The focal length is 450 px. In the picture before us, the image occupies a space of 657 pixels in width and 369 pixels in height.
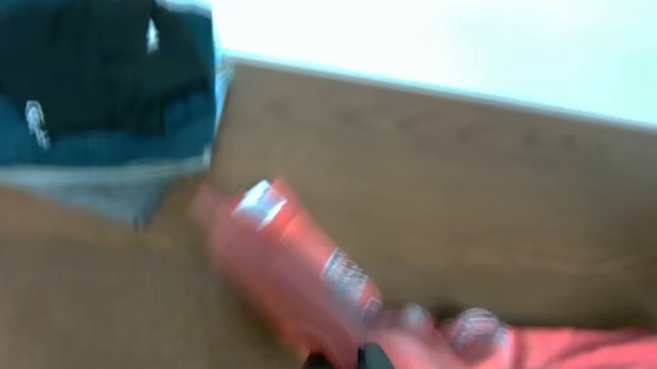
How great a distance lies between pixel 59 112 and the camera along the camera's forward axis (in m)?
0.476

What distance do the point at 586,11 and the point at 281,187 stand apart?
20.90 inches

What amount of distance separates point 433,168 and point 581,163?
0.300 meters

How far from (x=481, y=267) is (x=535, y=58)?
38.1cm

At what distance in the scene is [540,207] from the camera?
0.676m

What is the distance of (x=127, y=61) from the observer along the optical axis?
50.8cm

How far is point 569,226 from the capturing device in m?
0.665

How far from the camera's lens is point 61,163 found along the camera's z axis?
488mm

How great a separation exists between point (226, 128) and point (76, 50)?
0.647ft

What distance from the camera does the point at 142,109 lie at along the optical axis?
494 millimetres

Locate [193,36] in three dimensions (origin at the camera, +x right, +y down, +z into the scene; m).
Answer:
(-0.166, -0.183, 0.570)

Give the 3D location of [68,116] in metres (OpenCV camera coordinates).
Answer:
(-0.269, -0.070, 0.477)

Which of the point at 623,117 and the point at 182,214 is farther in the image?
the point at 623,117

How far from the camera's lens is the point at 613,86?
78.7 cm

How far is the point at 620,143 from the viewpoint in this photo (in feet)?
2.716

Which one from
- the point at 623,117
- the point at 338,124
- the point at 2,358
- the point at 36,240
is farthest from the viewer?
the point at 623,117

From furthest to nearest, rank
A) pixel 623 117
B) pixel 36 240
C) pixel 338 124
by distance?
pixel 623 117 > pixel 338 124 > pixel 36 240

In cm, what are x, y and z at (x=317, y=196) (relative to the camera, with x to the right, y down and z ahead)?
(-1.4, 1.6, 59.2)

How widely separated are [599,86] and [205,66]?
67.9 cm

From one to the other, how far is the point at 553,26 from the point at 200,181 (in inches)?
22.70

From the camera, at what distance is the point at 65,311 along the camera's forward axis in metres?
0.441

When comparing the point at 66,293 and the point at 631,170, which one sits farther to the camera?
the point at 631,170

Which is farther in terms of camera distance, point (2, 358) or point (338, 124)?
point (338, 124)
